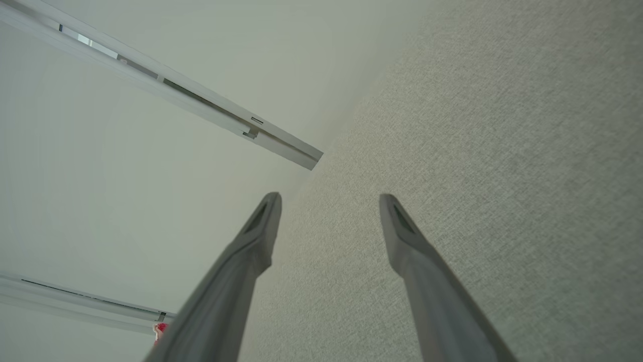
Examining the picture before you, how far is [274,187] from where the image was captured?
84.3 cm

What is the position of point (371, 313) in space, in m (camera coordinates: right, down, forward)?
(0.041, 0.109, 0.199)

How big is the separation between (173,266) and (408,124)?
1057 millimetres

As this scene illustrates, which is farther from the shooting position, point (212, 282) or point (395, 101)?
point (395, 101)

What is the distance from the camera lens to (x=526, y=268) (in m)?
0.128

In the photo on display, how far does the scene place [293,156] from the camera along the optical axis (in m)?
0.801

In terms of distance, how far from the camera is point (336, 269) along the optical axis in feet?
0.852

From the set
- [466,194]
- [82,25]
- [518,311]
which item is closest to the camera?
[518,311]

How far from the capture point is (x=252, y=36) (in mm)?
615

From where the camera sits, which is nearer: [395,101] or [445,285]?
[445,285]

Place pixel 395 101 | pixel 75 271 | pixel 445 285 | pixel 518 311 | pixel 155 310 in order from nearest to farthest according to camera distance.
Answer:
1. pixel 445 285
2. pixel 518 311
3. pixel 395 101
4. pixel 75 271
5. pixel 155 310

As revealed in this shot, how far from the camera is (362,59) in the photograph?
0.669 meters

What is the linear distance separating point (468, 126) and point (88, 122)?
0.912 metres

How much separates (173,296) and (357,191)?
113.5 cm

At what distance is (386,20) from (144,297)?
1.360 meters

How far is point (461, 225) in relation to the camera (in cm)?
16.6

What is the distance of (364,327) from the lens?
0.659ft

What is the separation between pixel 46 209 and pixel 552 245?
48.64 inches

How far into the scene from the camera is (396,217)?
9.2 cm

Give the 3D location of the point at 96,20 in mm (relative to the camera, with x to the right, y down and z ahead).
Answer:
(-534, -377, 555)

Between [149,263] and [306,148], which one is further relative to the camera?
[149,263]

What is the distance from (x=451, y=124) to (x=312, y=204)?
9.01 inches

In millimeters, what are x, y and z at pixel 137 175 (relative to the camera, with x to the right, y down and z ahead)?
(-575, -14, 764)
